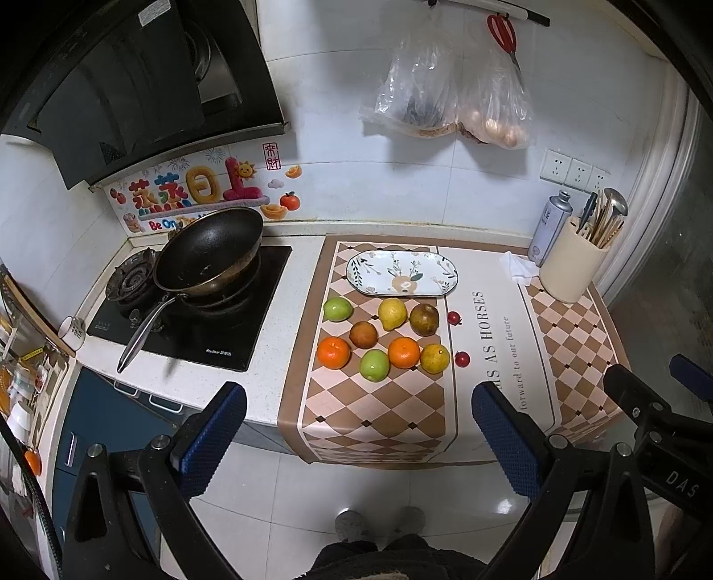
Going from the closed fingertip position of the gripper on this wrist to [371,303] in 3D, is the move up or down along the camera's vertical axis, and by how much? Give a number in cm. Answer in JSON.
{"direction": "up", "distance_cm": 3.4}

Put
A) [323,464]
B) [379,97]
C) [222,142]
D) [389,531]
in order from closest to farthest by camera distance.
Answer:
[379,97]
[222,142]
[389,531]
[323,464]

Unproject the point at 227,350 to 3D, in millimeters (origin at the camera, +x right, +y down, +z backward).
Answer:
(-288, 103, -547)

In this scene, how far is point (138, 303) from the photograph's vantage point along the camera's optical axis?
63.5 centimetres

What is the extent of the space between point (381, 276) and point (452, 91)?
18.49 inches

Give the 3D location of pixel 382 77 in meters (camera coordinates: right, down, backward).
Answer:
(0.052, -0.490, -0.445)

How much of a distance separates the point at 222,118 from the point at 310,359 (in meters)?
0.571

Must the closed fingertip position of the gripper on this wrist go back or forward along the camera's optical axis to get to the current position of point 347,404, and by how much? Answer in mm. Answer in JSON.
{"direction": "forward", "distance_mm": 344}

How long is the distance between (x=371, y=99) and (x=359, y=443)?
0.715 metres

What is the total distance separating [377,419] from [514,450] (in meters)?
0.414

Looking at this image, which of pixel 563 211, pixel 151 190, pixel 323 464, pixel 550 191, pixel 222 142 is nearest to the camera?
pixel 222 142

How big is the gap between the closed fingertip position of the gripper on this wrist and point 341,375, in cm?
39.8

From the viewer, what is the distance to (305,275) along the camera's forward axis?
0.693m

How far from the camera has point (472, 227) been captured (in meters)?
0.740

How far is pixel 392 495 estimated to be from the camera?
3.066 ft

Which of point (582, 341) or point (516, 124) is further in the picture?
point (582, 341)

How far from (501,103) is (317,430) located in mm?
725

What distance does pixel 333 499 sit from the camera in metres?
0.934

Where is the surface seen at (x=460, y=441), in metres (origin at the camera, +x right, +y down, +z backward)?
(0.194, 0.262, -0.445)

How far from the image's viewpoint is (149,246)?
85.1 cm

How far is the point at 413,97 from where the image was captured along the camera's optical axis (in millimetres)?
392

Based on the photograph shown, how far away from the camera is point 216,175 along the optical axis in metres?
0.656

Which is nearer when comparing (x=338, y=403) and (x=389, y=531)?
(x=338, y=403)

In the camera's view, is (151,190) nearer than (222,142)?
No

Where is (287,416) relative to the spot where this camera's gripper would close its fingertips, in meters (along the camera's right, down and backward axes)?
(-0.130, 0.174, -0.329)

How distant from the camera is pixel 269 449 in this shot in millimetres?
1014

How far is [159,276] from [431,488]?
1.235 metres
